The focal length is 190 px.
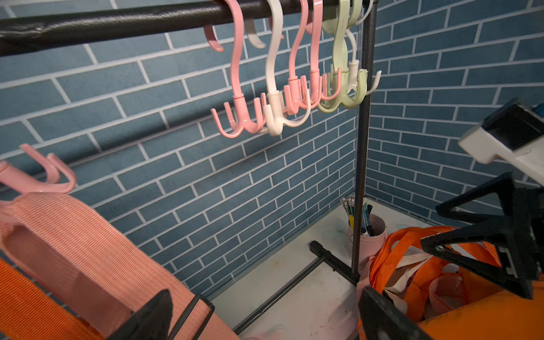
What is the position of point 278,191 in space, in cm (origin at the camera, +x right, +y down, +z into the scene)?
(3.9, 2.9, 62.3)

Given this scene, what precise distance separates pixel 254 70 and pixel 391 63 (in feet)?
1.426

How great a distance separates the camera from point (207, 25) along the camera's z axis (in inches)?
6.56

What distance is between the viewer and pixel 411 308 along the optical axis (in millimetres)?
412

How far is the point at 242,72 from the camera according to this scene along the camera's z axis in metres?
0.445

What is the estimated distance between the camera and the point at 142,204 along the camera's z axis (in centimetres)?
42.1

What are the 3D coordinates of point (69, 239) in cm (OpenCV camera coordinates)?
(-15.5, 4.2, 15.0)

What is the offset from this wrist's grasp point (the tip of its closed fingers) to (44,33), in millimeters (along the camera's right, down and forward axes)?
(-138, -138, 24)

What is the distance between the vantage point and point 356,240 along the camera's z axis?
0.457m

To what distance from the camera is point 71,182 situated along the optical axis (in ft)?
0.547

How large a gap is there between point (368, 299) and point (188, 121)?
43.1 centimetres

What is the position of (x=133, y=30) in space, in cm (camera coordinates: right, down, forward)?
(-9.8, -10.6, 14.2)

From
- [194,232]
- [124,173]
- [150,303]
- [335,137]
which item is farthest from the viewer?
[335,137]

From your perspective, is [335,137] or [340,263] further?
[335,137]

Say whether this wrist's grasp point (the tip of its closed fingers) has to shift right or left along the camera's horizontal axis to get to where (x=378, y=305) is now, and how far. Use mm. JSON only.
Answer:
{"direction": "right", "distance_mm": 46}

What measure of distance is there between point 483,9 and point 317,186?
0.552 meters

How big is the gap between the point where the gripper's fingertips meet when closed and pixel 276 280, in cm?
52.3

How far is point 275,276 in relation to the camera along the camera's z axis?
0.576m

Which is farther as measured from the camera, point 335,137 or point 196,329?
point 335,137

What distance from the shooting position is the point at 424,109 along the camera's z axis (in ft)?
1.829

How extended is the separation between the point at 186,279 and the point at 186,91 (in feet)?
1.515

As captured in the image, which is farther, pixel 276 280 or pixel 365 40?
pixel 276 280

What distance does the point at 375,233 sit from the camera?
54.3cm

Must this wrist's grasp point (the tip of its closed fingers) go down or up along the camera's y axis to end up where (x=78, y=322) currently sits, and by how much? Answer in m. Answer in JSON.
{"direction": "down", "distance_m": 0.066}

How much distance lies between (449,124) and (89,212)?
2.533 feet

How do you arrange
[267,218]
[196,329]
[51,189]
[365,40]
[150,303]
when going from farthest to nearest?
[267,218]
[365,40]
[196,329]
[51,189]
[150,303]

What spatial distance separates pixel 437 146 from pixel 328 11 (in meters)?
0.566
